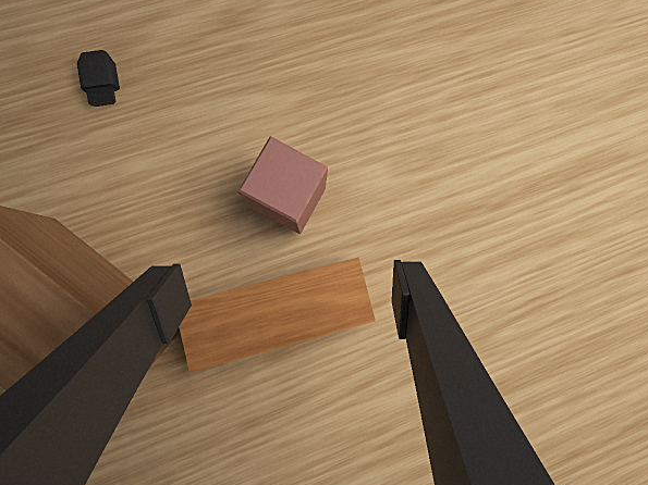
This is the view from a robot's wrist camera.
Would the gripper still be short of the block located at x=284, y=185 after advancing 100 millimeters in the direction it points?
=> Nope.
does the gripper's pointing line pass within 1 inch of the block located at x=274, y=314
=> Nope.
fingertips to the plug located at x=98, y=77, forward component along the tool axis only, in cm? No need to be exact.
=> Roughly 13 centimeters.
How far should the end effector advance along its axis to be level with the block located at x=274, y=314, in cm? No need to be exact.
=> Roughly 5 centimeters.
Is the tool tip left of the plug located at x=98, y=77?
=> Nope.
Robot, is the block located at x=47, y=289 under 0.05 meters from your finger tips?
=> Nope.
